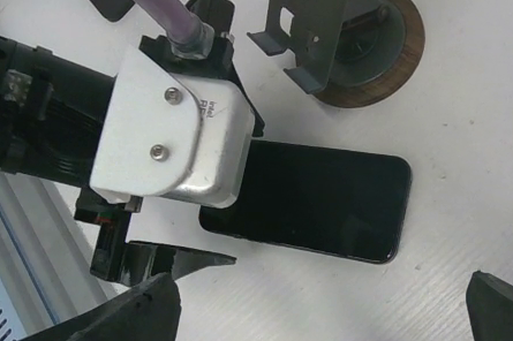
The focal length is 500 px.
Input: How far from the tips of my gripper is the phone at (322,203)?
Output: I'd put it at 0.189 meters.
